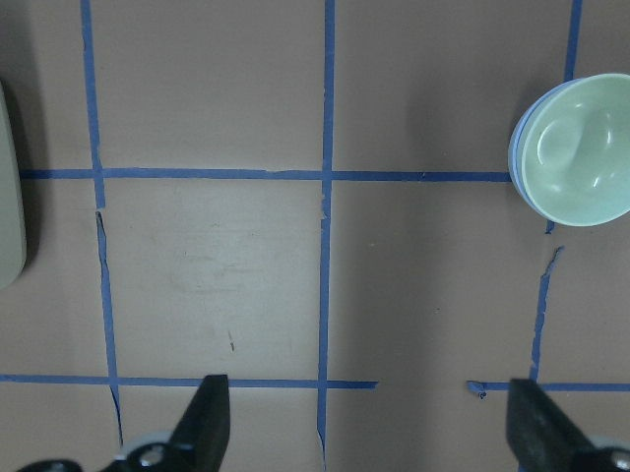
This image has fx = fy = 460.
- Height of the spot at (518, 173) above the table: 2 inches
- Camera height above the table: 19 inches
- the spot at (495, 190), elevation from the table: 0 inches
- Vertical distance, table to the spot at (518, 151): 2 inches
